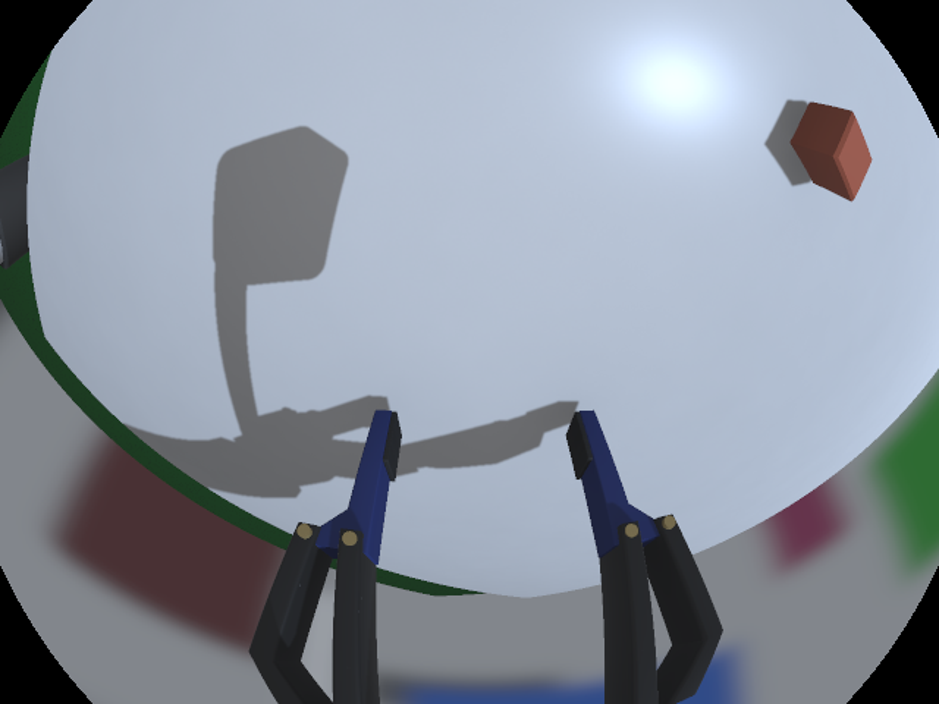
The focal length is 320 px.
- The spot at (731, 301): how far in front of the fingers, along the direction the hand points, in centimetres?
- 0.5 centimetres.
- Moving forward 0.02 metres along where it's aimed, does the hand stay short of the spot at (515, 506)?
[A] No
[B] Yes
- A
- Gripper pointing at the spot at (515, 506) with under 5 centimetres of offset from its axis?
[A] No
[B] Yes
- A
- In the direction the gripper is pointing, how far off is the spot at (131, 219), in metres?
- 0.013 metres.
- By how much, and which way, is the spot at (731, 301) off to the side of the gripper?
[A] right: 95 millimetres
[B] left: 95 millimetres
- A
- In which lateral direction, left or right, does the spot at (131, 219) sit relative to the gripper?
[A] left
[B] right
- A
